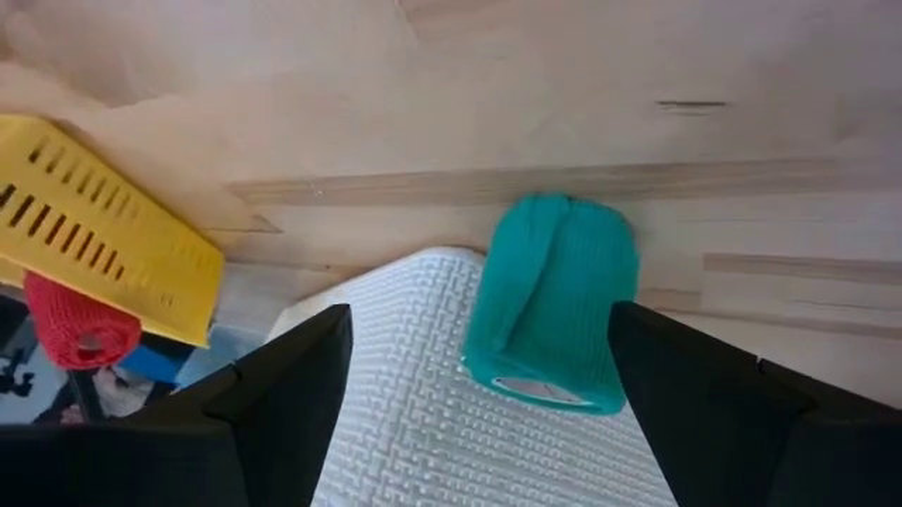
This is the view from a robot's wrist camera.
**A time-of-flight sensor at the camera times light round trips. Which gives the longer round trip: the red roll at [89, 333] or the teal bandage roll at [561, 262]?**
The red roll

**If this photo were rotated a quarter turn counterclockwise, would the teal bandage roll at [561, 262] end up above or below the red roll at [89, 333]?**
Above

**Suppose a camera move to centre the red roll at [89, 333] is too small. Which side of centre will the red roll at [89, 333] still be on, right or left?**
Left

